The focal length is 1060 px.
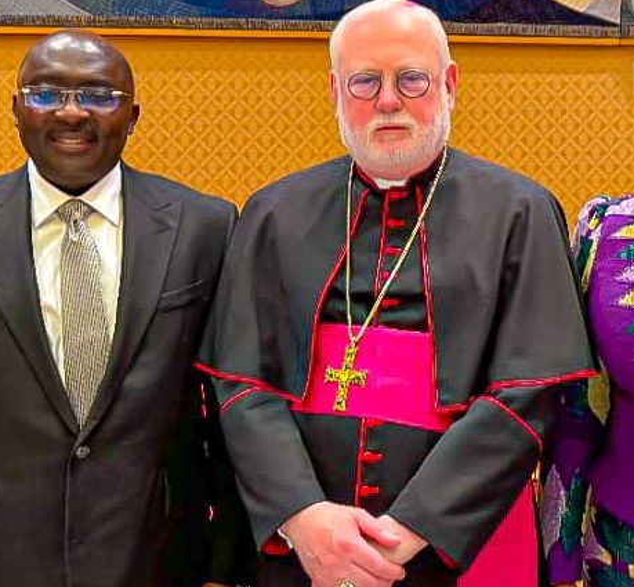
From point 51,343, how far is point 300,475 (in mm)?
508

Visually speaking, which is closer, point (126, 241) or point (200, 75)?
point (126, 241)

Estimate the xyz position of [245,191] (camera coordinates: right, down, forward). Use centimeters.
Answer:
(-29, -43, 447)

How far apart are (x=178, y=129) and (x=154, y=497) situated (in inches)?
108

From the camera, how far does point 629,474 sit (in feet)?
5.92

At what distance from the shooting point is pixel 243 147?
14.5 feet

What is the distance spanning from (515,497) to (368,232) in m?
0.54

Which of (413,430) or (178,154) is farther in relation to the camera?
(178,154)

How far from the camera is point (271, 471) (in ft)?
5.78

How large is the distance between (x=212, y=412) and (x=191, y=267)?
0.29 m

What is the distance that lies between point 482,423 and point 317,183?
565 millimetres

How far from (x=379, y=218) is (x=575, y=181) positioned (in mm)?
2626

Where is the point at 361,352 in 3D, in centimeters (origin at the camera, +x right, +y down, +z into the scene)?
(8, 10, 185)

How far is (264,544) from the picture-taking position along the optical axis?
1780mm

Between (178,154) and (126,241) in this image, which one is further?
(178,154)

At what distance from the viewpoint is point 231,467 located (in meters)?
1.98

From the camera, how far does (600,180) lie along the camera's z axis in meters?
4.35

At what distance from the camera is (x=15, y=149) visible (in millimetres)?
4529

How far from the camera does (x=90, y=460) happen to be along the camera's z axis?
6.17 ft

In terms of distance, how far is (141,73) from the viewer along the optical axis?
4.43m

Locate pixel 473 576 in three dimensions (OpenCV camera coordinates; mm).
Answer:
(265, 479, 1797)
